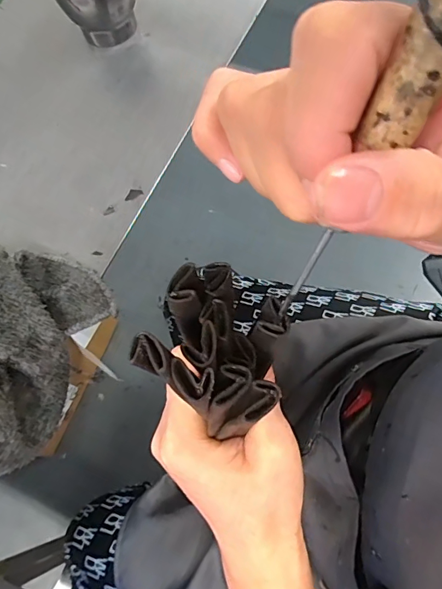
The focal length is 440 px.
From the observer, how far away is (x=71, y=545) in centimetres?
49.9

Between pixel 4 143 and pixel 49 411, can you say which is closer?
pixel 49 411

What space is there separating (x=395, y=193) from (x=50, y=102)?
0.31 m

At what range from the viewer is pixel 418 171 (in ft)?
0.31

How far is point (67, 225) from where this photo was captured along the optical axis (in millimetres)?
284

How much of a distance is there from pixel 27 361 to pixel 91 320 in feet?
0.14

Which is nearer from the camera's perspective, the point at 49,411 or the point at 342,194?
the point at 342,194

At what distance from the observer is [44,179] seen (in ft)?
0.98

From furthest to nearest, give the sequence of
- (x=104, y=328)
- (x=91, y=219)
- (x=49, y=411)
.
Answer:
1. (x=104, y=328)
2. (x=91, y=219)
3. (x=49, y=411)

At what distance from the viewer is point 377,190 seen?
94mm

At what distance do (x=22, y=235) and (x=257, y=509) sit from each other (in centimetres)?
21.4

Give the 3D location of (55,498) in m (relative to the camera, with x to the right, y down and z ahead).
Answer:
(-0.397, 0.488, 1.104)

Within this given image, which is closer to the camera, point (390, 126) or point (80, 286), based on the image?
point (390, 126)

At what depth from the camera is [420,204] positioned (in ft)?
0.31

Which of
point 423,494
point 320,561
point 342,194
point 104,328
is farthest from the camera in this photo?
point 104,328

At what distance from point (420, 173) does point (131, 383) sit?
114.0 centimetres

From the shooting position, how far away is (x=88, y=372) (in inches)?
45.05

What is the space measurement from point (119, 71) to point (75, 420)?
983 mm

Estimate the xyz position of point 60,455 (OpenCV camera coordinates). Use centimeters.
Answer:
(-39.2, 39.2, 112.0)

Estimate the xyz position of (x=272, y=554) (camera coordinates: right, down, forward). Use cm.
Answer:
(2.5, 12.5, 21.9)

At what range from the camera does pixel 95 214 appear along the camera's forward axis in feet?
0.94

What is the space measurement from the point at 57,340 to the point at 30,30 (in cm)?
26.8

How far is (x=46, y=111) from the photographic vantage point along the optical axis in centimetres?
32.1
